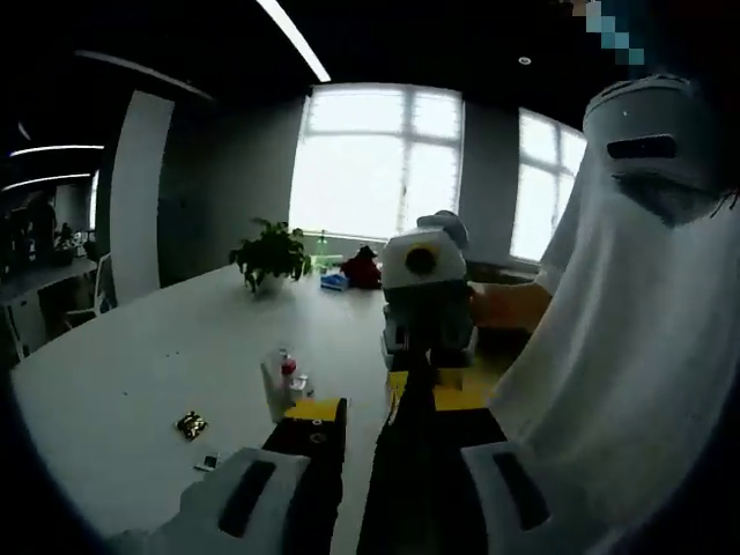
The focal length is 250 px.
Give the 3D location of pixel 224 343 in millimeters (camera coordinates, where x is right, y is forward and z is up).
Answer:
(-460, 630, -205)

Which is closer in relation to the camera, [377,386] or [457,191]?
[377,386]

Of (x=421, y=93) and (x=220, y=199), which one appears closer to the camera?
(x=421, y=93)

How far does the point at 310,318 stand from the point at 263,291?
1.173 ft

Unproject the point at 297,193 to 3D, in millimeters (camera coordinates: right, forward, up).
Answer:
(-851, 2501, 920)

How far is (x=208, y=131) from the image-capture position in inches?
90.03

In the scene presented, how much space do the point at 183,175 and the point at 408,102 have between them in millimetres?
3100

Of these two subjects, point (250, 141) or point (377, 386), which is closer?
point (377, 386)

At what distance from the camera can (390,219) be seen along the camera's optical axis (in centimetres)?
247.1

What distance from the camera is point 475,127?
6.813 feet

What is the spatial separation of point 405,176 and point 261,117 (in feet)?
6.15

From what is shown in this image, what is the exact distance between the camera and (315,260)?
5.828 ft

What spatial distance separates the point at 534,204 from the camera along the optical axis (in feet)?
7.20

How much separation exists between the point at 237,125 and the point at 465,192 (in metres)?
2.82

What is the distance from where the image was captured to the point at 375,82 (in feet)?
6.82

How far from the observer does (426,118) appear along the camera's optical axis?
7.115ft

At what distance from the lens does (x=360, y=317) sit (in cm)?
95.9
